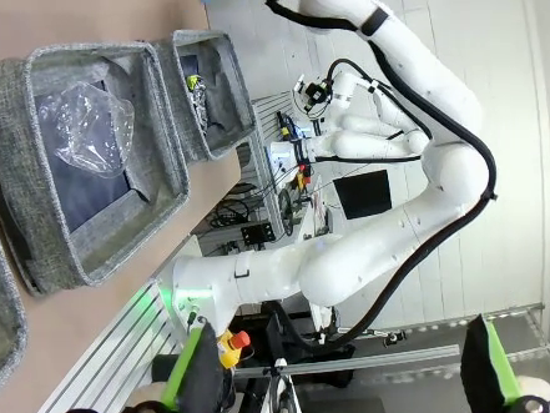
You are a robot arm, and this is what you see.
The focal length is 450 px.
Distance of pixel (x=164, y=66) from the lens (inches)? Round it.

26 inches

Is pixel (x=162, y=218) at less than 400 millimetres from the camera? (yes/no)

No

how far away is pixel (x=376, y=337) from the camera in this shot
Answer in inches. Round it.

147 inches

